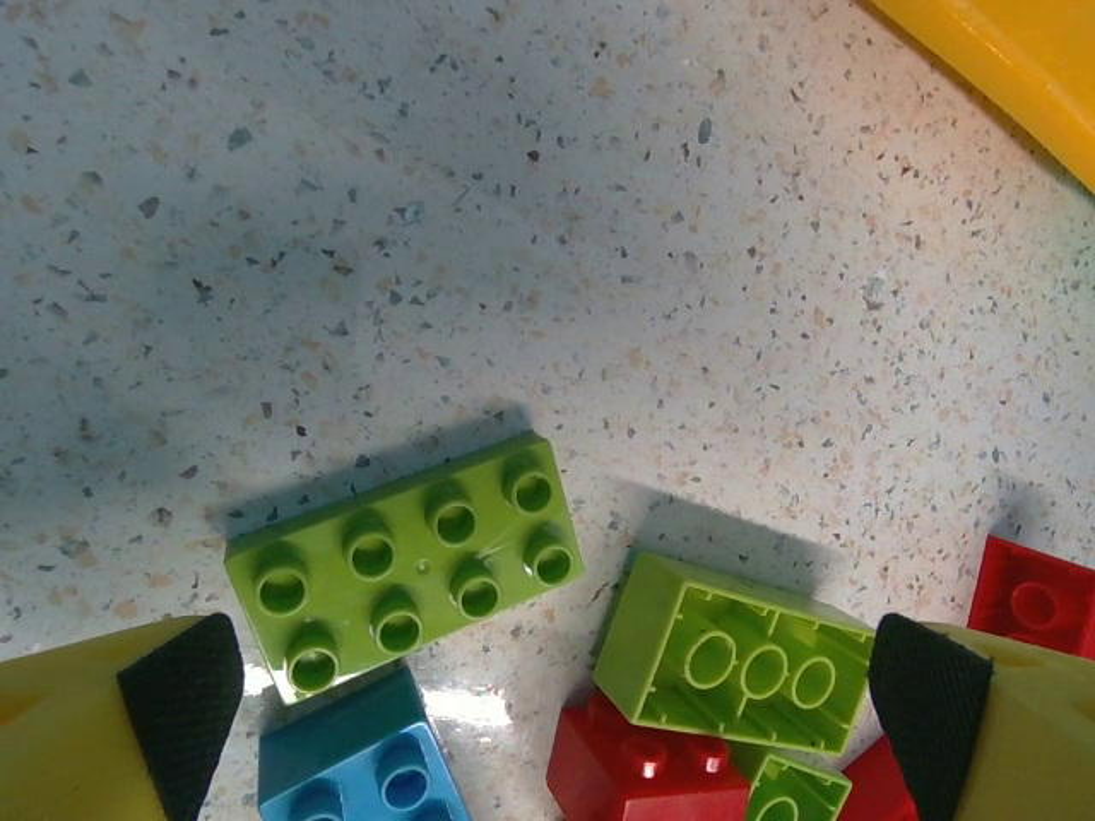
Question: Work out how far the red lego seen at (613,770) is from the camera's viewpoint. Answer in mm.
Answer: approx. 134 mm

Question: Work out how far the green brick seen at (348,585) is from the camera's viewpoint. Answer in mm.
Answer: approx. 122 mm

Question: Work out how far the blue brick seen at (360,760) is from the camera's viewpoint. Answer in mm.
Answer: approx. 119 mm

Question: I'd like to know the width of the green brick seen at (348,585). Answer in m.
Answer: approx. 0.031 m

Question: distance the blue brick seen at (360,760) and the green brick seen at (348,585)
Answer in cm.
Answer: approx. 3.1 cm

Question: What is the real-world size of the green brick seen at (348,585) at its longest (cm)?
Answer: approx. 6.2 cm

